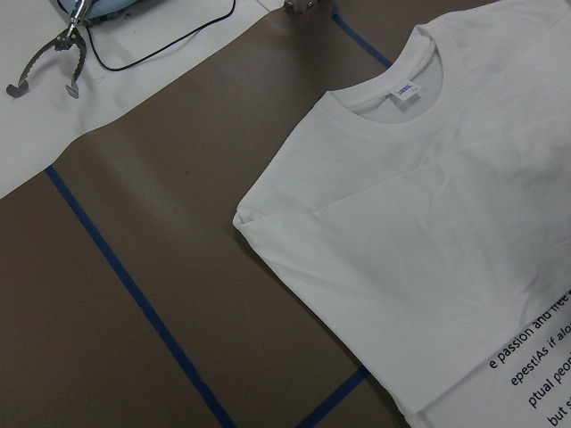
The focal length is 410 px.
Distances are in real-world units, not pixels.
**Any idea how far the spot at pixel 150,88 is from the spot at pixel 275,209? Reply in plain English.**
A straight line from the spot at pixel 150,88 to the spot at pixel 275,209 would be 34.1 centimetres long.

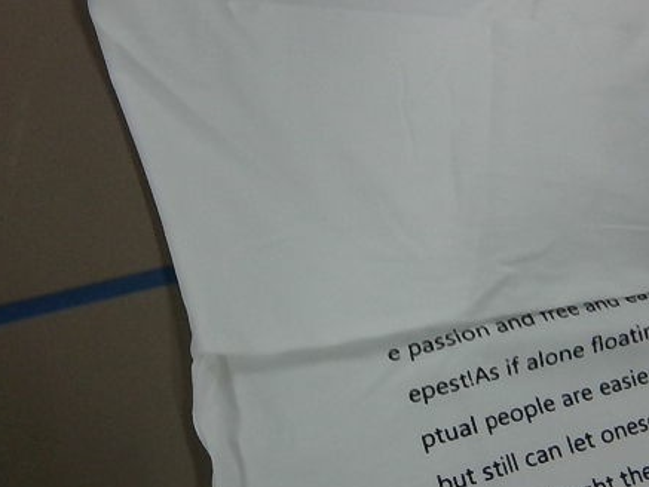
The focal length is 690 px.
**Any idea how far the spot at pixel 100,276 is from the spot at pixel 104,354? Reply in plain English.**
A straight line from the spot at pixel 100,276 to the spot at pixel 104,354 would be 3.9 centimetres long.

